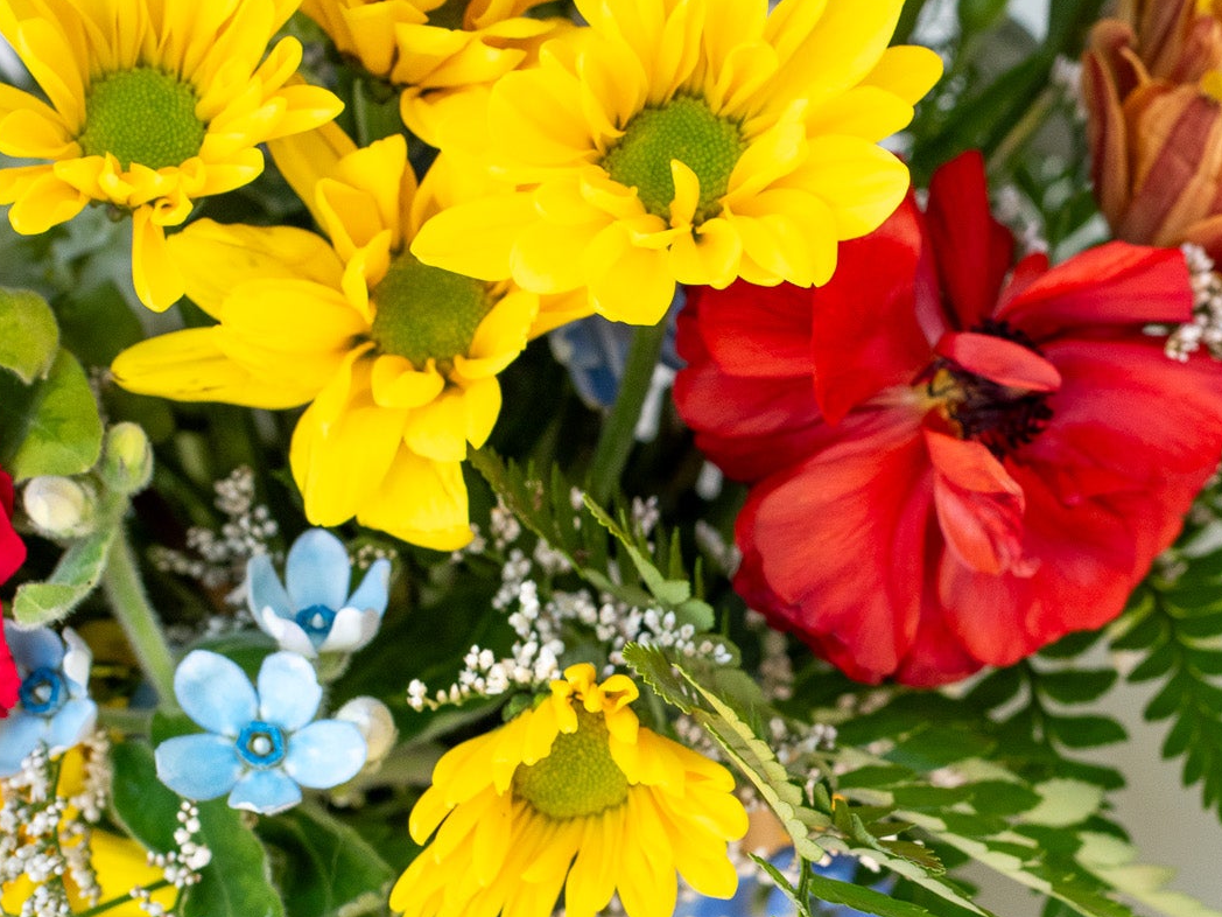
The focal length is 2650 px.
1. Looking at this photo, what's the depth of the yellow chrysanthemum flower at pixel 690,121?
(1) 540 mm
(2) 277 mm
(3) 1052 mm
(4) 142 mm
(2) 277 mm
